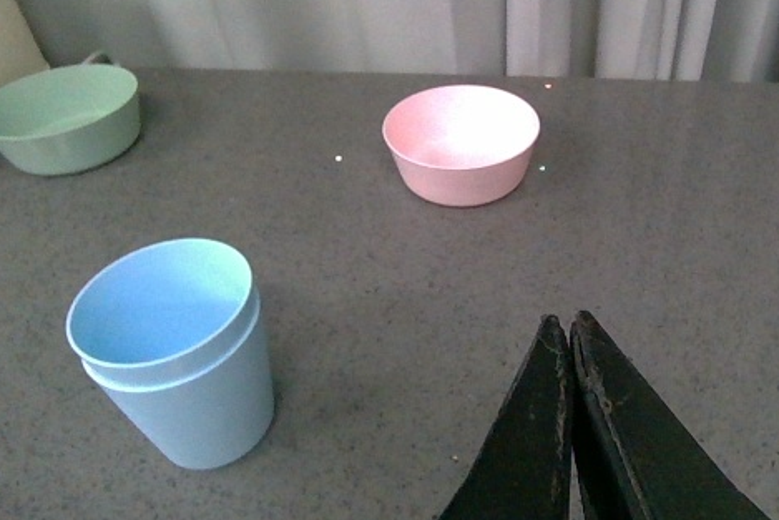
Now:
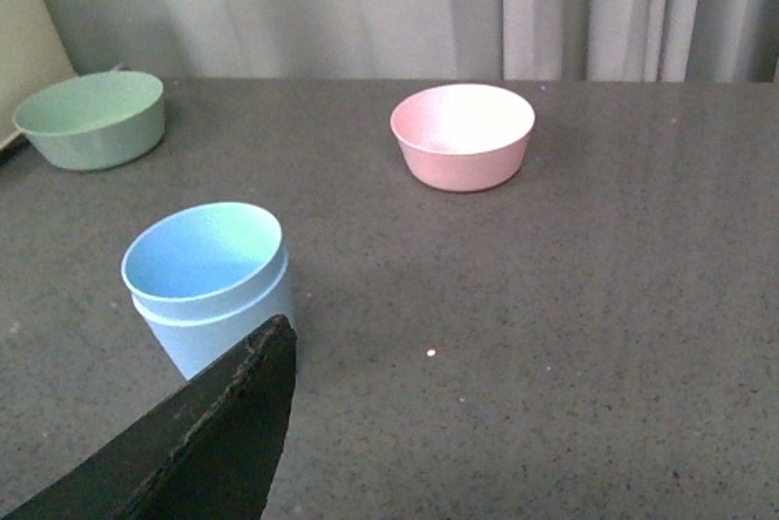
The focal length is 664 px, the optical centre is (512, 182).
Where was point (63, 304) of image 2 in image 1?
[20, 334]
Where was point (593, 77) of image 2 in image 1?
[603, 70]
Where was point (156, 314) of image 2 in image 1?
[107, 379]
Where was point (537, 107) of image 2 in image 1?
[541, 109]
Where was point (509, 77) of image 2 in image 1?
[512, 71]
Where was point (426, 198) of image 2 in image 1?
[420, 213]
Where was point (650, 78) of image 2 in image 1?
[664, 74]
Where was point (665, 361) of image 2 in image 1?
[681, 414]
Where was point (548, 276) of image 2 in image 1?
[553, 308]
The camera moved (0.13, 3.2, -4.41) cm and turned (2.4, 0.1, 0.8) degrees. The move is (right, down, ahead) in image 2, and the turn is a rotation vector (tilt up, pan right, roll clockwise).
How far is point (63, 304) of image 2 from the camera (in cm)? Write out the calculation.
In image 1: (20, 334)
Lens distortion: small
Without the rotation = (20, 334) rotated by (-2.4, -0.1, -0.8) degrees = (15, 371)
Shift in y = 371 - 304 = 67 px
Pixels from centre = 371 - 182 = 189 px
Depth = (focal length × move down - pixels from centre × move ahead) / shift = (664 × 3.2 - 189 × (-4.41)) / 67 = (2124.8 - (-833.49)) / 67 = 2958.29 / 67 = 44.2 cm
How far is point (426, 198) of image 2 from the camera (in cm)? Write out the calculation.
In image 1: (420, 213)
Lens distortion: small
Without the rotation = (420, 213) rotated by (-2.4, -0.1, -0.8) degrees = (419, 242)
Shift in y = 242 - 198 = 44 px
Pixels from centre = 242 - 182 = 60 px
Depth = (focal length × move down - pixels from centre × move ahead) / shift = (664 × 3.2 - 60 × (-4.41)) / 44 = (2124.8 - (-264.6)) / 44 = 2389.4 / 44 = 54.3 cm
